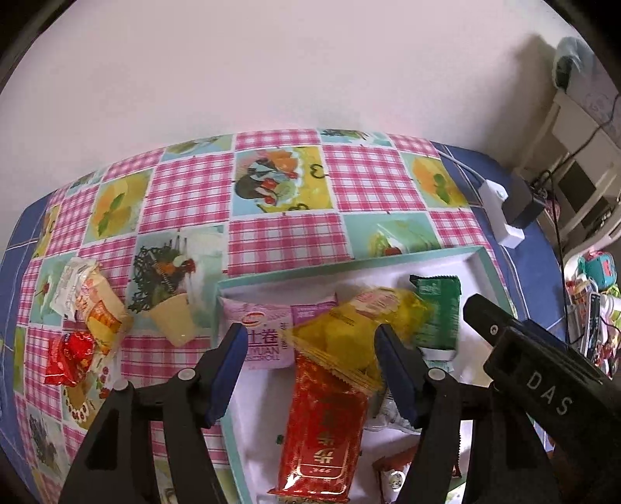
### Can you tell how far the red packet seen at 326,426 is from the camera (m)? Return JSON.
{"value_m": 0.133}

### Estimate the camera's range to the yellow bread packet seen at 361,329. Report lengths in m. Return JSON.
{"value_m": 0.159}

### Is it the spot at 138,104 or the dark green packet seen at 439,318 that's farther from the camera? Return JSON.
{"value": "spot at 138,104"}

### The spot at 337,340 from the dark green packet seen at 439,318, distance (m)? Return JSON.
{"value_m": 0.091}

